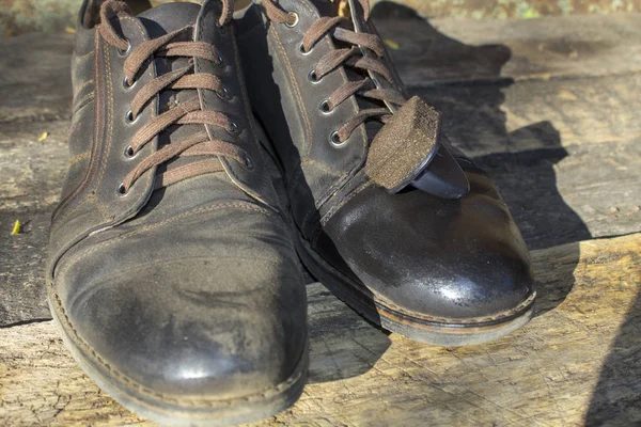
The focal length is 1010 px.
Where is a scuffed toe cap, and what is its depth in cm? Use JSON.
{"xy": [189, 307], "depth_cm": 39.5}
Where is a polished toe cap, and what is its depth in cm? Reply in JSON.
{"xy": [434, 251], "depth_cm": 44.2}
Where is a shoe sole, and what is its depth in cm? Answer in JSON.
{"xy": [407, 318], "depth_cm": 44.4}
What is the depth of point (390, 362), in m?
0.442
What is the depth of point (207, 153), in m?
0.449
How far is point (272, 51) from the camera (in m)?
0.517
